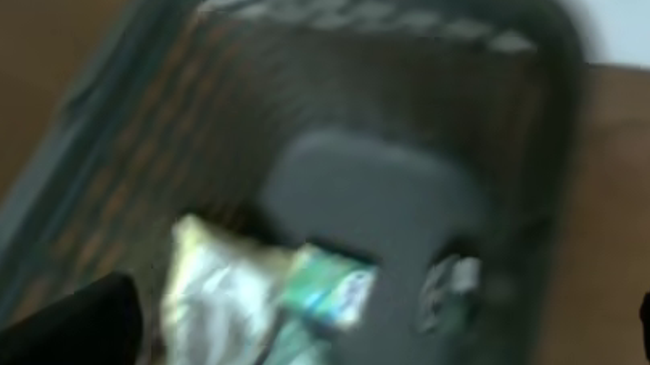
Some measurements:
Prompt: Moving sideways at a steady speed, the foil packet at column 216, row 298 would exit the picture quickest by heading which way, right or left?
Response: left

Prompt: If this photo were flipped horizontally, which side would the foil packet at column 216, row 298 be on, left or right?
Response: right

